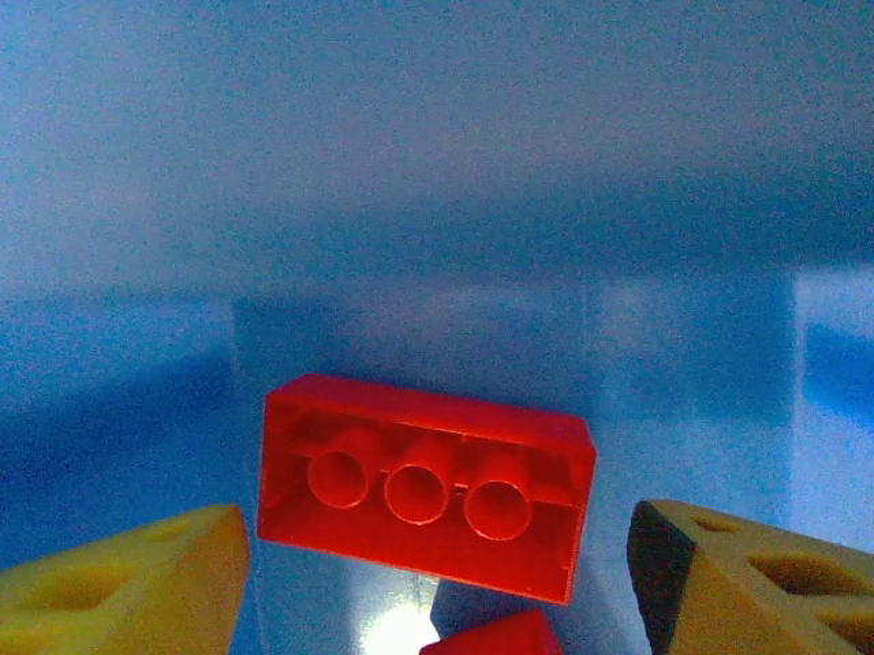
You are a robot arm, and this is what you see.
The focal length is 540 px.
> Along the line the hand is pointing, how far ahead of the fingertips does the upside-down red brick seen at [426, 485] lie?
0.7in
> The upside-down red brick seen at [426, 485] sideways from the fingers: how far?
0.1in left
